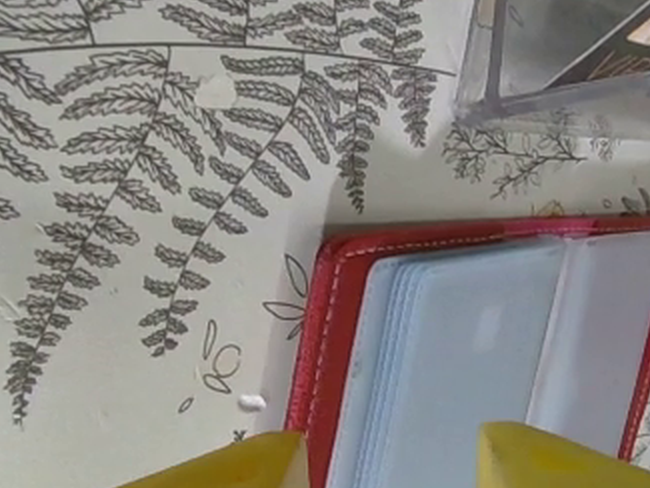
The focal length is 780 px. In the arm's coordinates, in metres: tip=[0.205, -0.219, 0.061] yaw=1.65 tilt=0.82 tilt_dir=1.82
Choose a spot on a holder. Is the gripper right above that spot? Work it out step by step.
Holder: at (513, 359)
Spot straight below the gripper: (173, 329)
Offset right in the image ~ 0.078 m
Offset up in the image ~ -0.035 m
Image right, in the arm's axes = (cos(yaw), sin(yaw)) = (cos(1.65), sin(1.65)) = (-0.079, 0.997)
Image up, in the arm's axes = (-sin(yaw), cos(yaw)) = (-0.997, -0.079)
Move = offset right * image right + offset up * image up = 0.078 * (-0.079, 0.997) + (-0.035) * (-0.997, -0.079) = (0.029, 0.081) m
Goal = tip + move = (0.205, -0.219) + (0.029, 0.081) = (0.234, -0.138) m
Length of the move = sqrt(0.029**2 + 0.081**2) = 0.086 m
Lined up (within 0.02 m)? 0.086 >= 0.02, so no
